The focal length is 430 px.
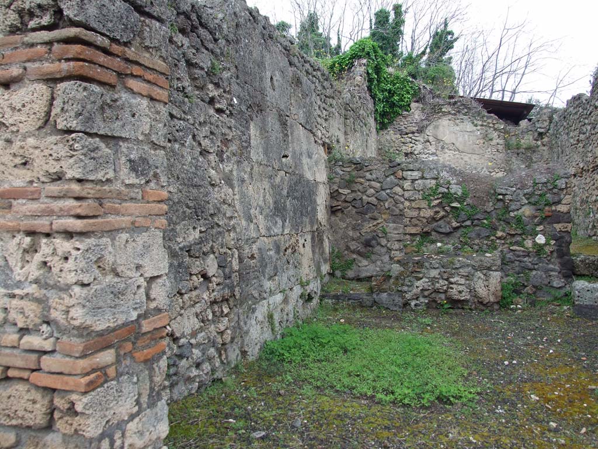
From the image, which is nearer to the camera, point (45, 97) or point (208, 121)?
point (45, 97)

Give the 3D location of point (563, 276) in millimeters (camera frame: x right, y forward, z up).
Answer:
(3879, 6254, -767)

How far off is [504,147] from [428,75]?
4624mm

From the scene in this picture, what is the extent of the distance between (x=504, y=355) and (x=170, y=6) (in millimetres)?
4418

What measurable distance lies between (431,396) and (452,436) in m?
0.49

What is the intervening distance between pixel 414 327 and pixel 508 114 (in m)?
12.9

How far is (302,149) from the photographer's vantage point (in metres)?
5.80

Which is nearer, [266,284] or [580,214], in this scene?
[266,284]

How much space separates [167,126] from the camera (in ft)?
9.50

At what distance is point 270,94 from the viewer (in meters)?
4.74

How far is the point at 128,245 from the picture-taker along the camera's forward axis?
202 centimetres

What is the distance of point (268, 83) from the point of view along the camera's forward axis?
4.69 meters

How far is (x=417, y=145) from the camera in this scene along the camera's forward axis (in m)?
13.3

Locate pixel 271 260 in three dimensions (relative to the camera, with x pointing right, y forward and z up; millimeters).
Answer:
(-300, 4613, -389)

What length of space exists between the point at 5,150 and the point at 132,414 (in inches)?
52.5

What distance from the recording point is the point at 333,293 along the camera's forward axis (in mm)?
6289

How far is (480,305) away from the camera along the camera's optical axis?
605cm

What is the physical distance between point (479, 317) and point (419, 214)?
1812 mm

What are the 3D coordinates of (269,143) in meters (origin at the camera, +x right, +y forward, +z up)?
(-0.32, 4.68, 0.89)

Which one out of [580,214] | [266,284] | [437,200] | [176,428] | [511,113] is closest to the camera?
[176,428]

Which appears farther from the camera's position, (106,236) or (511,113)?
(511,113)

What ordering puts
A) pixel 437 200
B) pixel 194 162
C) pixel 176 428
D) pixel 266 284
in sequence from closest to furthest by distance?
pixel 176 428
pixel 194 162
pixel 266 284
pixel 437 200

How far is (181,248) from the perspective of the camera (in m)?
3.04
